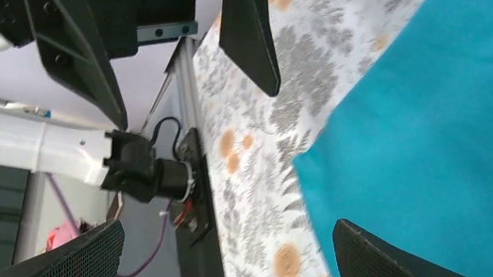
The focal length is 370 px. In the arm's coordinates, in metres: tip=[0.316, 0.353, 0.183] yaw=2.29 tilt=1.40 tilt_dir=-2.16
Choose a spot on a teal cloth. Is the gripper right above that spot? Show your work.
Teal cloth: pixel (420, 159)
Spot straight below the gripper: (458, 263)
Error right in the picture ~ 0.002 m
Error up in the picture ~ 0.067 m
Picture right, in the arm's axes = (cos(yaw), sin(yaw)) = (cos(2.29), sin(2.29)) = (-0.659, 0.752)
Picture up, in the arm's axes = (-sin(yaw), cos(yaw)) = (-0.752, -0.659)
Move = error right * picture right + error up * picture up = 0.002 * (-0.659, 0.752) + 0.067 * (-0.752, -0.659) = (-0.052, -0.043) m
Goal = tip + move = (0.316, 0.353) + (-0.052, -0.043) = (0.264, 0.310) m
Length of the move = sqrt((-0.052)**2 + (-0.043)**2) = 0.067 m
Lined up (within 0.02 m)? 0.067 >= 0.02, so no
